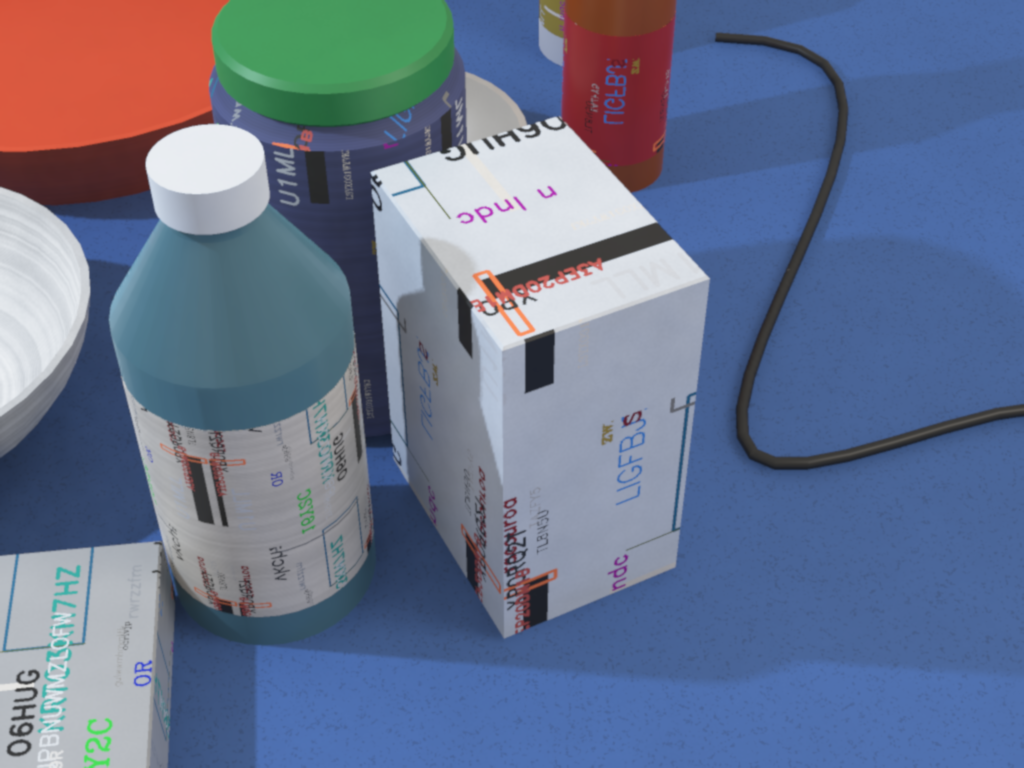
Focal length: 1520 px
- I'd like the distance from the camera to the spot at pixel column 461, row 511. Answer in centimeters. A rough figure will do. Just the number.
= 48
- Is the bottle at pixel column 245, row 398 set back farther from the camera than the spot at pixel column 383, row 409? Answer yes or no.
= no
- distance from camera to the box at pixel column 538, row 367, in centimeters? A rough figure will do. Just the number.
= 40
